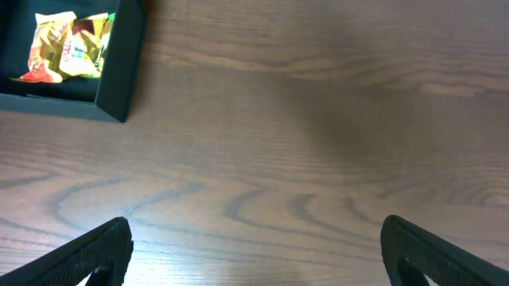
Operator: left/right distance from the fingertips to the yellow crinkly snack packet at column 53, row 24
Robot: Measured sideways from the fingers, the position of the yellow crinkly snack packet at column 53, row 24 is 0.272 metres to the left.
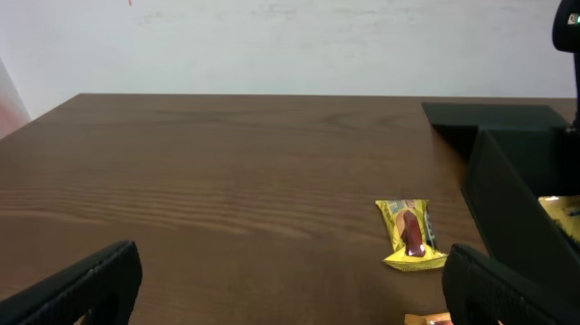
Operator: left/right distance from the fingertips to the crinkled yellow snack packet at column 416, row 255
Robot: Measured sideways from the fingers, the position of the crinkled yellow snack packet at column 416, row 255 is 0.105 metres to the right.
